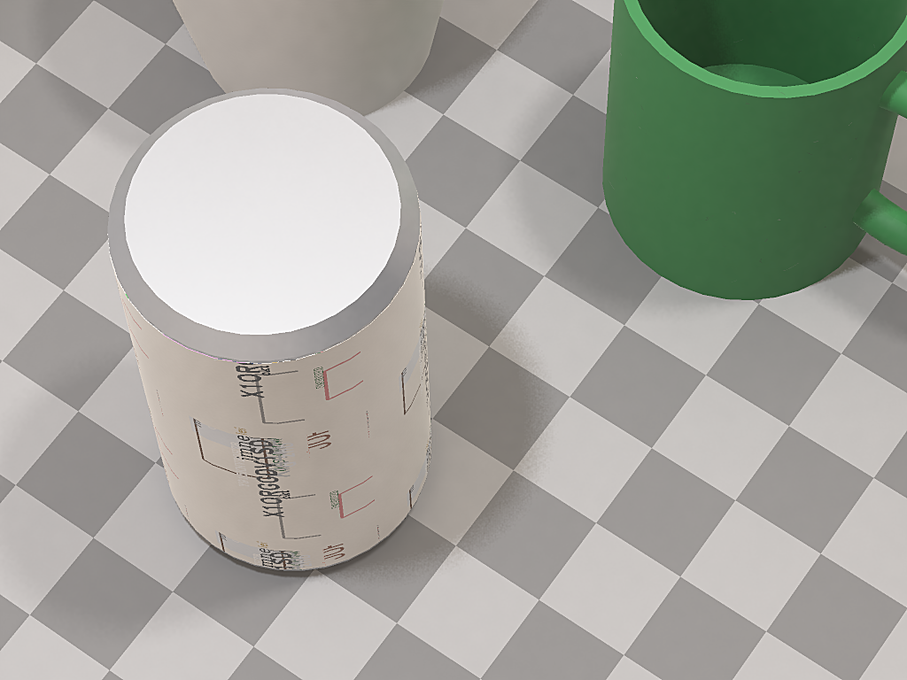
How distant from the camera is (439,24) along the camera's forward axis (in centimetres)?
75.1

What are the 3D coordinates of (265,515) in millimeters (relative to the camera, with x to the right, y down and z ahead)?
(-44, 41, 646)

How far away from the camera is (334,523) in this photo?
2.147ft

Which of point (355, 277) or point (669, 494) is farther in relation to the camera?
point (669, 494)

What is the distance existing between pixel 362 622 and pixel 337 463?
2.47 inches

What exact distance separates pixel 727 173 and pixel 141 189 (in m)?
0.148

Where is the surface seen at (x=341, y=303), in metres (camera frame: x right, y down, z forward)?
(-0.023, -0.008, 0.575)

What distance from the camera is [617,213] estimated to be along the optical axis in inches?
28.13

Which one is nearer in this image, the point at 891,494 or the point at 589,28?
the point at 891,494

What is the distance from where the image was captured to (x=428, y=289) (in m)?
0.715

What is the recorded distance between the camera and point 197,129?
0.595 m

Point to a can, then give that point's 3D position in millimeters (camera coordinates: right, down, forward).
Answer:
(278, 323), at (-36, -3, 573)

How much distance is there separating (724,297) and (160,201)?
181mm

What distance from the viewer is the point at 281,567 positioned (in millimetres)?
674

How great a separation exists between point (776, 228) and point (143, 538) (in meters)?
0.172

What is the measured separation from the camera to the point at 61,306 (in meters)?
0.714

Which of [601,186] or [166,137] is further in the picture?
[601,186]

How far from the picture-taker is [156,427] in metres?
0.647
